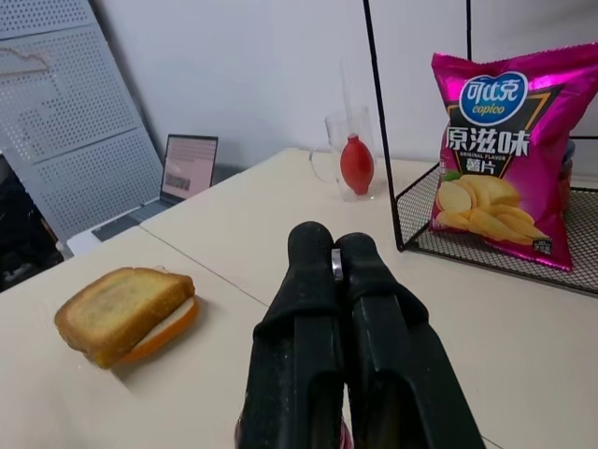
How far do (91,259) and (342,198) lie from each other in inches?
17.17

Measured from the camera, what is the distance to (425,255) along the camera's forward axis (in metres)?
0.405

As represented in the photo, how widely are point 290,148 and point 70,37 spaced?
0.994 metres

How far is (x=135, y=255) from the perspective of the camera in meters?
0.591

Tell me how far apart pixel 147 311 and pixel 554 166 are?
0.394 metres

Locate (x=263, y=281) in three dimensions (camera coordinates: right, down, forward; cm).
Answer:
(-3.7, 6.8, 43.9)

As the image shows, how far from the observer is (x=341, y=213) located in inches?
21.25

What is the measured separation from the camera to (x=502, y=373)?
26.4cm

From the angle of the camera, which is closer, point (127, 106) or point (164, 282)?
point (164, 282)

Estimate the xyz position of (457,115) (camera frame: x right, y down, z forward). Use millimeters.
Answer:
(150, -100, 336)

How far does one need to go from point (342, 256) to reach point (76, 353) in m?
0.424

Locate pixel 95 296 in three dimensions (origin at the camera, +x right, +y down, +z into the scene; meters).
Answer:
(-0.228, 0.082, 0.417)

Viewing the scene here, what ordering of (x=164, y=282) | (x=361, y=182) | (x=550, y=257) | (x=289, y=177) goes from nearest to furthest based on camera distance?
(x=550, y=257) → (x=164, y=282) → (x=361, y=182) → (x=289, y=177)

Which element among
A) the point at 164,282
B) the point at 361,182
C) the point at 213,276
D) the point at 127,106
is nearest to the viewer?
the point at 164,282

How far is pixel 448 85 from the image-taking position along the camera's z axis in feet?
1.133

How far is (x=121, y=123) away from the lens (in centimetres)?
145.4

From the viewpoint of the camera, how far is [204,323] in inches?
15.54

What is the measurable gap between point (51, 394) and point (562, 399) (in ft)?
1.415

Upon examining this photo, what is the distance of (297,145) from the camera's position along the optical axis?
888 millimetres

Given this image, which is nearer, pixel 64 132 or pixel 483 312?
pixel 483 312

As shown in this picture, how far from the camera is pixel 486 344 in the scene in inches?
11.36

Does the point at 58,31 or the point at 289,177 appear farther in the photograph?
the point at 58,31

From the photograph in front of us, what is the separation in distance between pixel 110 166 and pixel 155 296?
127.9 cm
